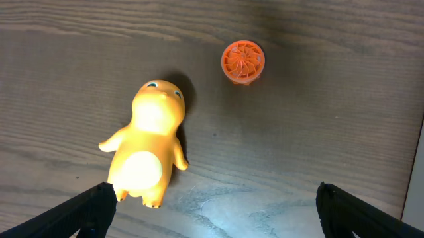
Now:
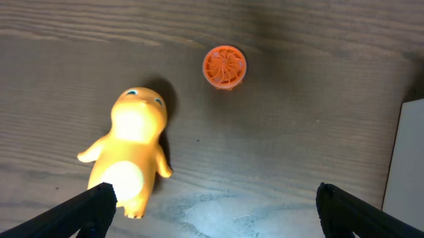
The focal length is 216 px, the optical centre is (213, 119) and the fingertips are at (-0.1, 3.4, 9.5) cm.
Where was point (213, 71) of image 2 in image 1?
[232, 66]
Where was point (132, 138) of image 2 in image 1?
[151, 129]
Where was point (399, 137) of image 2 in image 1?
out of view
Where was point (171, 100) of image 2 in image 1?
[189, 94]
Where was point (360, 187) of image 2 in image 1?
[381, 186]
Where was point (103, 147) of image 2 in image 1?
[123, 138]
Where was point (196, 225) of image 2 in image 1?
[211, 218]
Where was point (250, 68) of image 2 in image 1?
[268, 63]
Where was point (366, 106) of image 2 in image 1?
[388, 103]
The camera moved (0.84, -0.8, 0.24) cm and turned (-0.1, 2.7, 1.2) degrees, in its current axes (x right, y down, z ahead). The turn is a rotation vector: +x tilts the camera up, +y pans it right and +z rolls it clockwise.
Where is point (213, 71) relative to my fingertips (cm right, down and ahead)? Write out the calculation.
Match in image 1: (232, 66)
Lens distortion: small
Without the rotation = (232, 66) rotated by (0.1, -2.7, -1.2) degrees = (221, 65)
Disparity in x = 221 - 213 = 8 px, too small to triangulate
Estimated depth ≈ 25.5 cm
Right of the camera = (x - centre x) * depth / focal length = (213 - 213) * 25.5 / 216 = 0.0 cm
Down from the camera = (y - centre y) * depth / focal length = (71 - 119) * 25.5 / 216 = -5.7 cm
From the fingertips = (right, down, depth) - fingertips = (0.0, -5.7, 25.5) - (-0.1, 3.4, 9.5) = (0.1, -9.1, 16.0) cm
Would closing now pinch that exact spot? no
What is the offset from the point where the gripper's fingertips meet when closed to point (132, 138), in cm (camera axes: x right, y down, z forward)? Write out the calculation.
Match in image 1: (151, 129)
Lens distortion: small
Without the rotation = (151, 129) rotated by (0.1, -2.7, -1.2) degrees = (140, 130)
Disparity in x = 140 - 132 = 8 px, too small to triangulate
Estimated depth ≈ 22.6 cm
Right of the camera = (x - centre x) * depth / focal length = (132 - 213) * 22.6 / 216 = -8.5 cm
Down from the camera = (y - centre y) * depth / focal length = (138 - 119) * 22.6 / 216 = 2.0 cm
From the fingertips = (right, down, depth) - fingertips = (-8.5, 2.0, 22.6) - (-0.1, 3.4, 9.5) = (-8.4, -1.4, 13.1) cm
Would closing now pinch that exact spot? no
